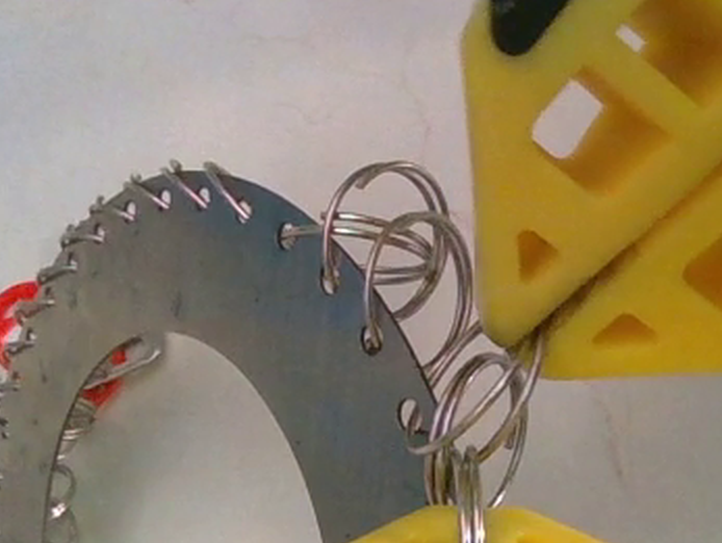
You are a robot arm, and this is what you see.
[INFO] front-most of the surface at [261, 525], the surface at [589, 308]: The surface at [589, 308].
[INFO] the surface at [677, 350] camera depth: 8.3 cm.
[INFO] distance camera to the surface at [113, 92]: 25.9 cm.
[INFO] more distant of the surface at [256, 502] / the surface at [140, 300]: The surface at [256, 502].
[INFO] the surface at [612, 496] depth: 16.2 cm.
[INFO] range the surface at [113, 92] to the surface at [589, 308]: 21.0 cm.
